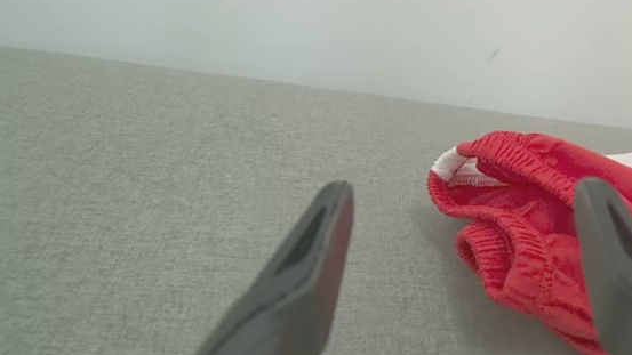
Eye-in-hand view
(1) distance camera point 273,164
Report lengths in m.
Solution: Looks like 0.313 m.
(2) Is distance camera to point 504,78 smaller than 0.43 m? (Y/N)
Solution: N.
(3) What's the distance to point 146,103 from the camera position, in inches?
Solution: About 14.3 in from the camera.
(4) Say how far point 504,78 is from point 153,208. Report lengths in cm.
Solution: Around 43.5 cm.
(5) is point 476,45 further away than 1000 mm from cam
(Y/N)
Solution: N.
